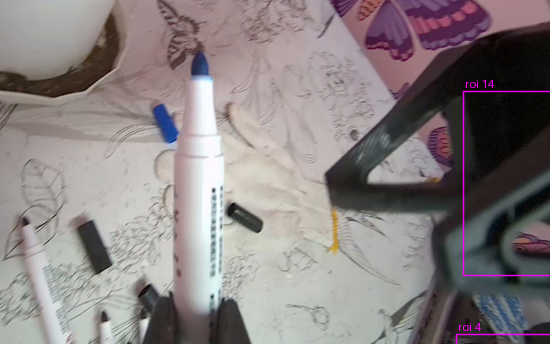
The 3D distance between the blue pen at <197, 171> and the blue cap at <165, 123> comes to 22.6 centimetres.
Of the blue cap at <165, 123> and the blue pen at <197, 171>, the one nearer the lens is the blue pen.
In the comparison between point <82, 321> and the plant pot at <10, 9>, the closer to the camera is the plant pot at <10, 9>.
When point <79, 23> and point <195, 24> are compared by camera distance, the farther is point <195, 24>.
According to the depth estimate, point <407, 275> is 47.6 centimetres from the camera.
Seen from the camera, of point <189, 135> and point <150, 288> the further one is point <150, 288>.
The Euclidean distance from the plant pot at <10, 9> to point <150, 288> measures 19.6 centimetres.
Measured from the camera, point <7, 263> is 18.4 centimetres away.
